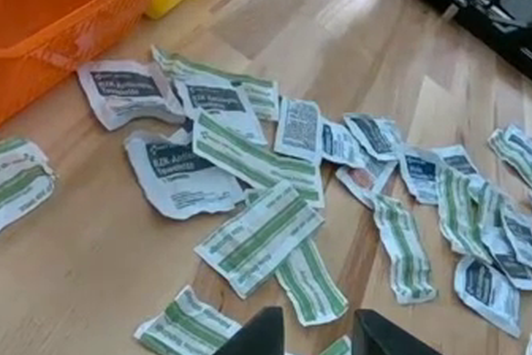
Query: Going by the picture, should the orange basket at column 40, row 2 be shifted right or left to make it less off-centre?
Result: right
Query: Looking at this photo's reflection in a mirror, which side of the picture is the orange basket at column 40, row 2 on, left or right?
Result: right
